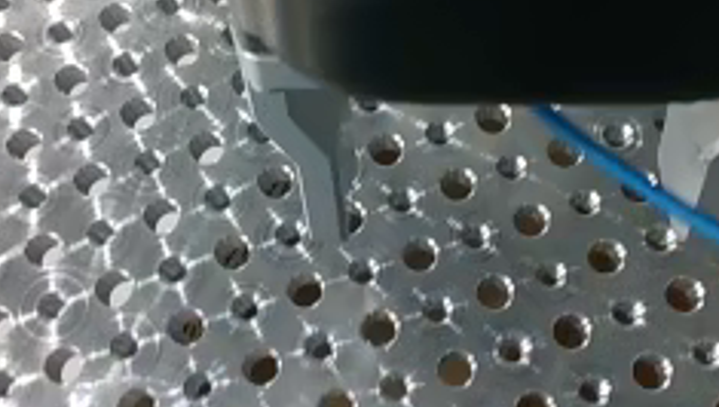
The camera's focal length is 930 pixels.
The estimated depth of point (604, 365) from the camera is 21.0 cm.
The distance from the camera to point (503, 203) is 22.5 cm.
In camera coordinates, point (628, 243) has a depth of 21.9 cm.
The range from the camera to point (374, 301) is 22.0 cm.
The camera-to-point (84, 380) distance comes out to 22.0 cm.
